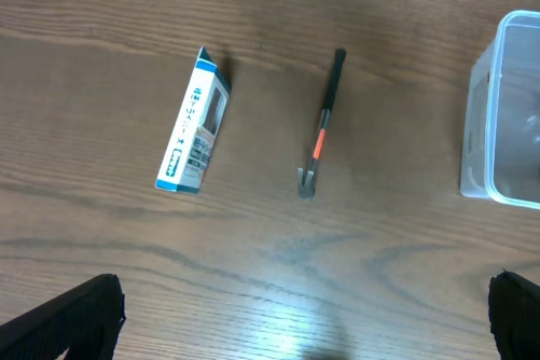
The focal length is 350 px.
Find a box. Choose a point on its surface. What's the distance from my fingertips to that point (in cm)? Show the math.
Where the fingertips would meet: pixel (312, 290), depth: about 9.5 cm
Box: pixel (207, 95), depth: about 34.9 cm
Ahead = object depth - fingertip depth = 34.9 - 9.5 = 25.4 cm
Right of the fingertips: about -10.7 cm
Down from the fingertips: about -10.5 cm
Total distance = sqrt(ahead^2 + right^2 + down^2) = sqrt(25.4^2 + (-10.7)^2 + (-10.5)^2) = 29.5 cm
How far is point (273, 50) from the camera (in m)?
0.435
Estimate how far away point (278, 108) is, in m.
0.423
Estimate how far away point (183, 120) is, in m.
0.343
